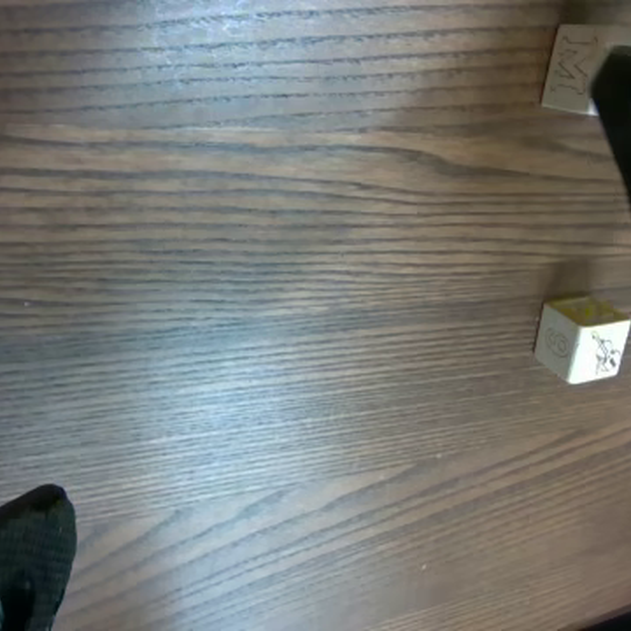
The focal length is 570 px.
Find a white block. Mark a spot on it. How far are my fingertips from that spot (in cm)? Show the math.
Where the fingertips would meet: at (357, 518), depth ~ 9.5 cm
White block: at (584, 326), depth ~ 25.5 cm
Ahead = object depth - fingertip depth = 25.5 - 9.5 = 16.0 cm
Right of the fingertips ~ 10.0 cm
Down from the fingertips ~ -2.9 cm
Straight-line distance = sqrt(ahead**2 + right**2 + down**2) = sqrt(16.0**2 + 10.0**2 + (-2.9)**2) = 19.1 cm
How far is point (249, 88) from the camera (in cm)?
18.9
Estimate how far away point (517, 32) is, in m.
0.215
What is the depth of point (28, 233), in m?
0.183
